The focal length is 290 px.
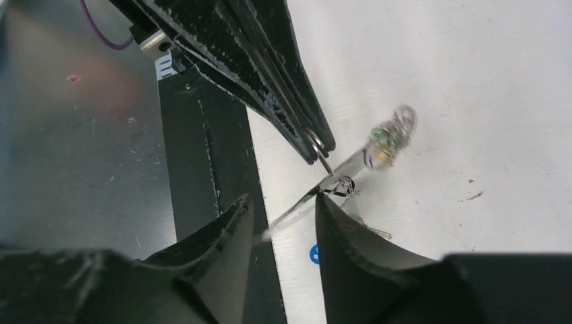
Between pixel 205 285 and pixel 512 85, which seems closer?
pixel 205 285

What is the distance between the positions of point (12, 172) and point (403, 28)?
2.064ft

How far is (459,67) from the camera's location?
328mm

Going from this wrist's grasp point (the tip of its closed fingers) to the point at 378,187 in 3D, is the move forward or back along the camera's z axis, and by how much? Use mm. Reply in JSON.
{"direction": "forward", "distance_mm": 182}

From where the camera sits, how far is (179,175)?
39.9 cm

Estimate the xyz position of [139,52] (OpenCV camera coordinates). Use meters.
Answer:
(-0.227, -0.174, 0.447)

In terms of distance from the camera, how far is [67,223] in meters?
0.432

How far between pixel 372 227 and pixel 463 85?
190mm

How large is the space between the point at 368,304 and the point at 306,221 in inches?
11.55

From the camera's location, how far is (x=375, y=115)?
0.343 metres

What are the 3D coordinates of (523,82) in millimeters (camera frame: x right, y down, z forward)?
(254, -88, 310)

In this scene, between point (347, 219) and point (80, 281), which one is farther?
point (347, 219)

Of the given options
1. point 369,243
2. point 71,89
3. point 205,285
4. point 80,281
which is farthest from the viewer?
point 71,89

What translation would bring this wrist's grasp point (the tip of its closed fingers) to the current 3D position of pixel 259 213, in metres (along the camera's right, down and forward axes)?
(-0.032, 0.043, 0.213)

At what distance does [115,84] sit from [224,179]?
24.4 cm

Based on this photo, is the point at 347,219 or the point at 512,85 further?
the point at 512,85

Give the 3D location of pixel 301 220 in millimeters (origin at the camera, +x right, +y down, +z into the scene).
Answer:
(18, 67, 347)

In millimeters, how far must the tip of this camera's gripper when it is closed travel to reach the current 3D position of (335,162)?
208

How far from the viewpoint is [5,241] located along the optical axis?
45.6cm

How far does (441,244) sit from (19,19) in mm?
760

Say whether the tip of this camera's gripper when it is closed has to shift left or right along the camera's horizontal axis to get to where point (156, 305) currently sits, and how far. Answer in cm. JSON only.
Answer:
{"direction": "left", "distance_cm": 1.9}

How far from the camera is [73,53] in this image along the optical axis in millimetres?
478

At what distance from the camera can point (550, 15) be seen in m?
0.313

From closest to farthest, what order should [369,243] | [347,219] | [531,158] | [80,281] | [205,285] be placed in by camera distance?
[80,281]
[205,285]
[369,243]
[347,219]
[531,158]

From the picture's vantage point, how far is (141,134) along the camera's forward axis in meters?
0.423

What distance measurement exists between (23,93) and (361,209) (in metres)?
0.583

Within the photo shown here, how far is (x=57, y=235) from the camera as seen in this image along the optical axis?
0.434 metres
